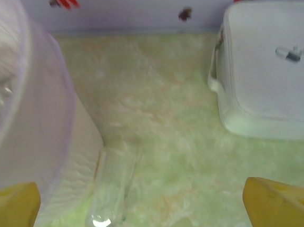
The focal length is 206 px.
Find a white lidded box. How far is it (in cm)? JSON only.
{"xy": [262, 73], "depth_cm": 34.1}
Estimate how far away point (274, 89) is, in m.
0.329
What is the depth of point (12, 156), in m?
0.122
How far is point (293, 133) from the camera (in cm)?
34.6
